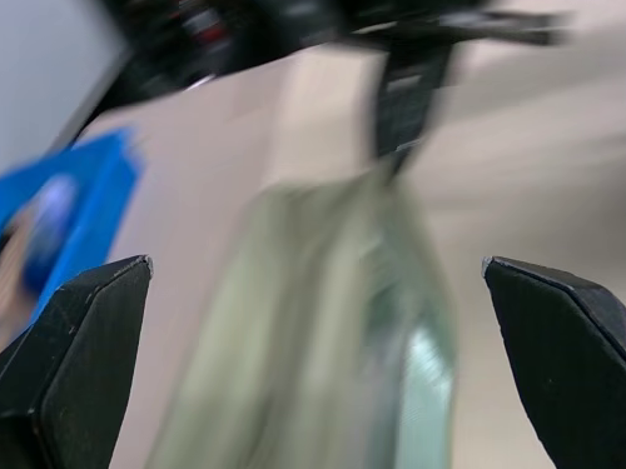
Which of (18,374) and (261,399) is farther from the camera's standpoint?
(261,399)

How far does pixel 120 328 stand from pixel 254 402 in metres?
0.096

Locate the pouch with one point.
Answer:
(342, 323)

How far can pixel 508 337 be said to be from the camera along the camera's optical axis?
9.9 centimetres

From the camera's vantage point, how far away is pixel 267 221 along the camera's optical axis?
233 millimetres

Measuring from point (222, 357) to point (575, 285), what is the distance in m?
0.139

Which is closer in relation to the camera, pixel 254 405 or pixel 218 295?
pixel 254 405

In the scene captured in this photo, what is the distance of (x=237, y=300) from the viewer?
20.8cm

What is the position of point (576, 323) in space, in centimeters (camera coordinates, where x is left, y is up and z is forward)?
(-4.0, -1.4, 7.7)

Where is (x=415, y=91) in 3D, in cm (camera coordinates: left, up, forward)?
(-4.1, 5.8, 20.4)

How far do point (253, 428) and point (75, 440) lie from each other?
10.4 centimetres

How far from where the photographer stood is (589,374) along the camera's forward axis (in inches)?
2.91

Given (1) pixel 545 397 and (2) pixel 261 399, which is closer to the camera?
(1) pixel 545 397

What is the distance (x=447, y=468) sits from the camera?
27.4 cm

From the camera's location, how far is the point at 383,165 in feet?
0.686

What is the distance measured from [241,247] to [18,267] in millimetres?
401

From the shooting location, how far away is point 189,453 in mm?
164

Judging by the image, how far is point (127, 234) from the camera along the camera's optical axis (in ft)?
1.772
